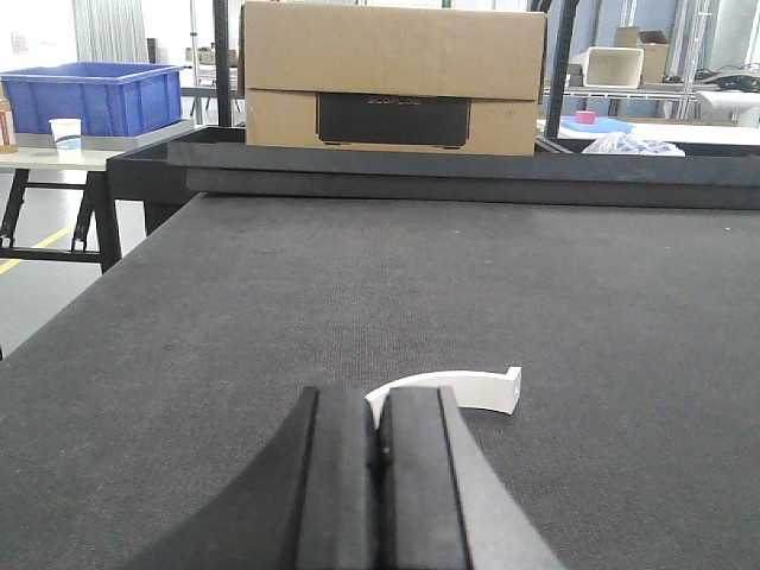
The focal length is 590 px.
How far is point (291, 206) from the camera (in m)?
0.886
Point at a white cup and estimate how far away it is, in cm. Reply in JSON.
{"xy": [65, 132], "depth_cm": 133.7}
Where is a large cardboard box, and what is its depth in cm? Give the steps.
Location: (392, 54)
Edge pixels: (243, 72), (539, 85)
Size in the image = √((539 − 243)² + (85 − 72)²) = 296 px
Actual size ≈ 45.5 cm
Depth = focal length × actual size / size in the image = 590 × 45.5 / 296 = 90.7 cm
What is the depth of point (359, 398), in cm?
9.9
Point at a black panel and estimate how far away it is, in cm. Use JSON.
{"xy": [392, 119], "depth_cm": 91.6}
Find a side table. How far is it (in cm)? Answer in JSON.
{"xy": [100, 157], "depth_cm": 131.8}
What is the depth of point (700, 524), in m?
0.309
